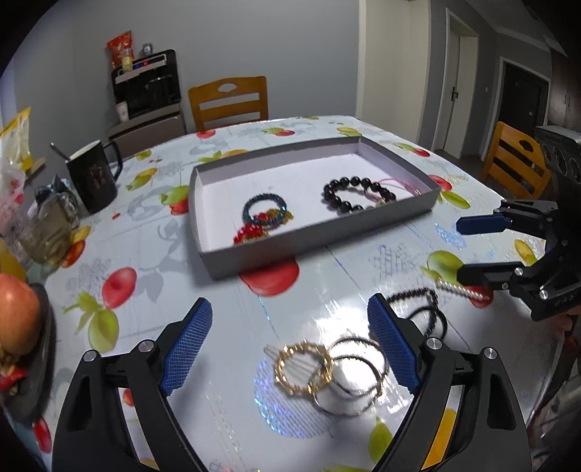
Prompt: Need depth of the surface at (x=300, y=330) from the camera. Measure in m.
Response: 0.157m.

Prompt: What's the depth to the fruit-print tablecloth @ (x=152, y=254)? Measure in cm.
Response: 21.6cm.

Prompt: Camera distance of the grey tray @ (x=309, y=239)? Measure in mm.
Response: 200mm.

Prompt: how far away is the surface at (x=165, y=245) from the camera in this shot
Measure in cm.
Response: 22.6cm.

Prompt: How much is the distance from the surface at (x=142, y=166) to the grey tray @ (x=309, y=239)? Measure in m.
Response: 0.445m.

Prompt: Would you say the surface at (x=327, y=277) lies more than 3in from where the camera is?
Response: Yes.

